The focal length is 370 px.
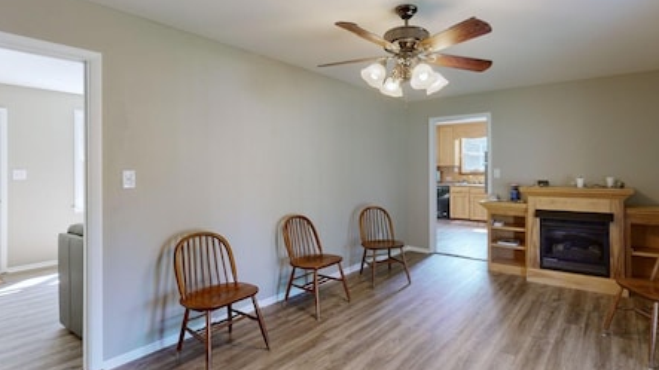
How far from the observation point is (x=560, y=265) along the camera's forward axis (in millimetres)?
3885

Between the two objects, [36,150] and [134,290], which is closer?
[134,290]

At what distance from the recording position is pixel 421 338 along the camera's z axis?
284 cm

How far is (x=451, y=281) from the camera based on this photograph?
415 cm

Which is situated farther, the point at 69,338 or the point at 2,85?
the point at 2,85

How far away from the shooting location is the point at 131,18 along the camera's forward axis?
2667mm

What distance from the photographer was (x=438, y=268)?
4687 mm

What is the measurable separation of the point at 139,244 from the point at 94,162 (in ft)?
2.06

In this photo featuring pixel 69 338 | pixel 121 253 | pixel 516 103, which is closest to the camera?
pixel 121 253

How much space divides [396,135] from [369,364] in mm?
3594

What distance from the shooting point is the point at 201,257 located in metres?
3.12

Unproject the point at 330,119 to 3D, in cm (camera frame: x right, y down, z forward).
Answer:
(5, -78, 431)

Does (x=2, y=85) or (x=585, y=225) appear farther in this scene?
(x=2, y=85)

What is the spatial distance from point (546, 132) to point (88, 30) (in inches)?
182

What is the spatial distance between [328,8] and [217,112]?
133 centimetres

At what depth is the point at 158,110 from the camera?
111 inches

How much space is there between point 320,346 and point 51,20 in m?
2.72

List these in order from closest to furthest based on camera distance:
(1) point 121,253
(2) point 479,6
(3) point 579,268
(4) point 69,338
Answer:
1. (2) point 479,6
2. (1) point 121,253
3. (4) point 69,338
4. (3) point 579,268

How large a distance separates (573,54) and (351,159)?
265 centimetres

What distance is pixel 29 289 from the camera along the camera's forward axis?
444 cm

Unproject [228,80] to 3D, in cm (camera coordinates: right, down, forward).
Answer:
(-84, -90, 325)

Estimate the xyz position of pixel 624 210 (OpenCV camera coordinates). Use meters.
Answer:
(3.06, 0.26, 3.45)

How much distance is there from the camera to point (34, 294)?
4.23 meters
